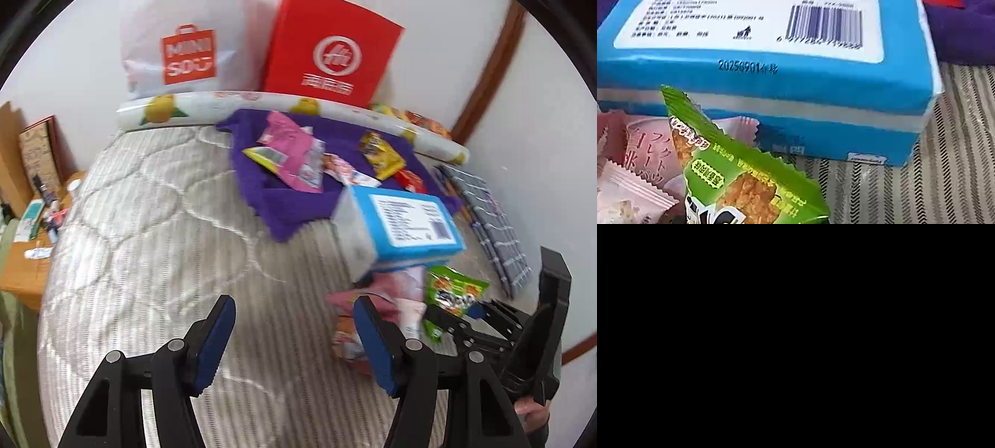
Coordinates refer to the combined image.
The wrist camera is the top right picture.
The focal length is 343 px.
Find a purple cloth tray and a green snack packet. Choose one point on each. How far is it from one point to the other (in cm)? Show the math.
Purple cloth tray: pixel (992, 27), depth ~ 16.2 cm
Green snack packet: pixel (744, 214), depth ~ 8.5 cm
Offset across the image ~ 17.2 cm
Depth offset = 16.2 - 8.5 = 7.7 cm
Straight-line distance = sqrt(offset across the image**2 + depth offset**2) = sqrt(17.2**2 + 7.7**2) = 18.8 cm
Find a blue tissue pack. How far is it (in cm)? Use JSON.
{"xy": [772, 48], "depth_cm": 12.4}
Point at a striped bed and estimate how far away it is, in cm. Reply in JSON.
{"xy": [992, 204], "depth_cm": 13.6}
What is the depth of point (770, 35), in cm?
12.8
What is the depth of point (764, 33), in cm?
12.9
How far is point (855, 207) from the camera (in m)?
0.144
